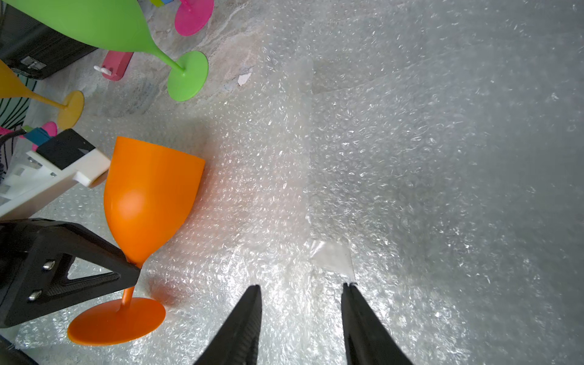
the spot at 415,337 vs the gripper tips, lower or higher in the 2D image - lower
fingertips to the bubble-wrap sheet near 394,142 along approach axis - 118 mm
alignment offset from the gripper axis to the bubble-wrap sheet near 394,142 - right: 87 mm; up: 34 mm
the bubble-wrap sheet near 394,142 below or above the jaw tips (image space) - above
